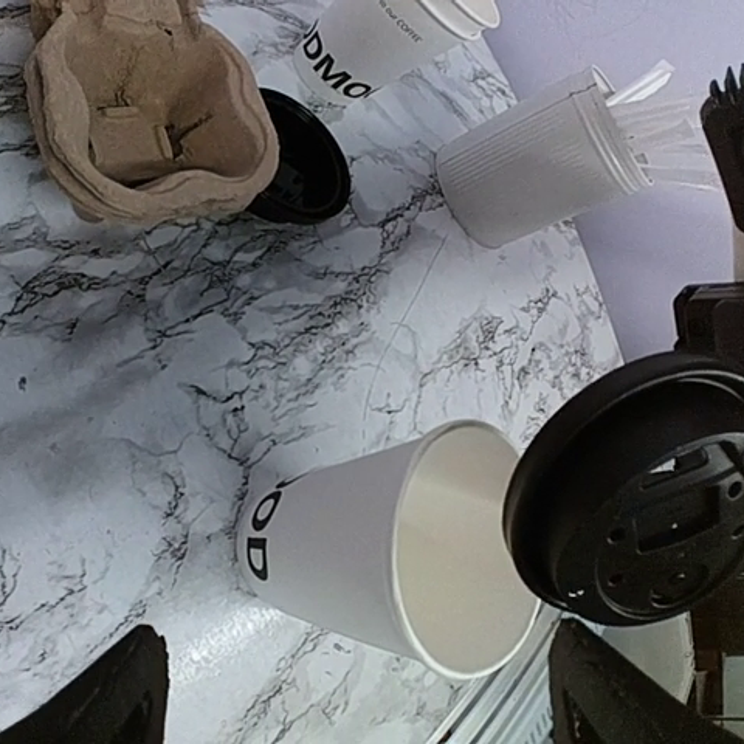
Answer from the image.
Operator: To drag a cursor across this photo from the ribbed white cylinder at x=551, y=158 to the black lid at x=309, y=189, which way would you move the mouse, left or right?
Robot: left
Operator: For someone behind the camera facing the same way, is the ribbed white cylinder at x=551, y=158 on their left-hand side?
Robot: no
